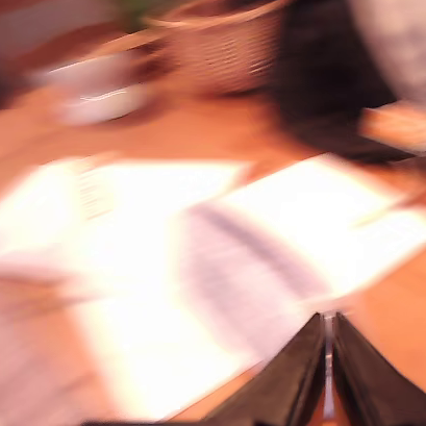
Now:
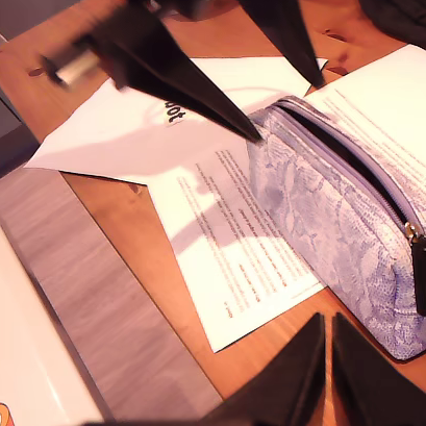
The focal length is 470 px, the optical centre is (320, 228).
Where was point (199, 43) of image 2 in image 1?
[124, 149]
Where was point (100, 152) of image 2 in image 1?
[24, 248]
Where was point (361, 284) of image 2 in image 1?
hidden
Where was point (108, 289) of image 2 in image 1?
[33, 377]
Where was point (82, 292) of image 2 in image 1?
[5, 382]
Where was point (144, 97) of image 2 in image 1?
[70, 196]
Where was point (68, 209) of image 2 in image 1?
out of view
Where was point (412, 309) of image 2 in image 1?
hidden
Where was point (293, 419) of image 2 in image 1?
on the gripper
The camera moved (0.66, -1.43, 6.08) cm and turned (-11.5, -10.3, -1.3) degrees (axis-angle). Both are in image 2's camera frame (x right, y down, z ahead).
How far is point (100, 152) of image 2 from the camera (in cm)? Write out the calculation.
In image 1: (24, 248)
Lens distortion: small
With the camera's turn undone = (24, 248) rotated by (11.5, 10.3, 1.3) degrees = (129, 150)
Parallax in x = 129 - 100 = 29 px
Pixels from centre = 129 - 320 = -191 px
Depth = (focal length * move right - pixels from centre * move ahead) / parallax = (470 * 0.66 - (-191) * 6.08) / 29 = (310.2 - (-1161.28)) / 29 = 1471.48 / 29 = 50.7 cm
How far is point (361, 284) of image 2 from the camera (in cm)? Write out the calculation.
In image 1: hidden, so can't triangulate
Depth by eye ~ 24.9 cm
